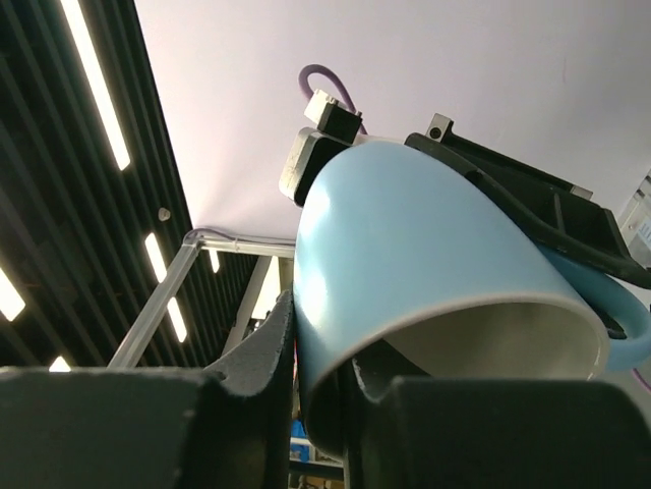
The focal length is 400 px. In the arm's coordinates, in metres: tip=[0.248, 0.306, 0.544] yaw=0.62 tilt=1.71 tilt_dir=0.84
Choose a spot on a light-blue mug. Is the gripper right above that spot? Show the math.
Light-blue mug: at (427, 245)
Going straight down, the gripper lands at: (498, 317)
Offset right in the image ≈ 0.001 m
Offset up in the image ≈ -0.046 m (measured in the arm's xy plane; from this camera angle, the point appears above the landing spot)
Image right, in the arm's axes = (cos(yaw), sin(yaw)) = (cos(0.62), sin(0.62)) = (0.814, 0.581)
Image up, in the arm's axes = (-sin(yaw), cos(yaw)) = (-0.581, 0.814)
Move = offset right * image right + offset up * image up = 0.001 * (0.814, 0.581) + (-0.046) * (-0.581, 0.814) = (0.028, -0.037) m
Goal = tip + move = (0.248, 0.306) + (0.028, -0.037) = (0.276, 0.269) m
Length of the move = sqrt(0.028^2 + (-0.037)^2) = 0.046 m
Lined up (within 0.02 m)? 0.046 >= 0.02, so no
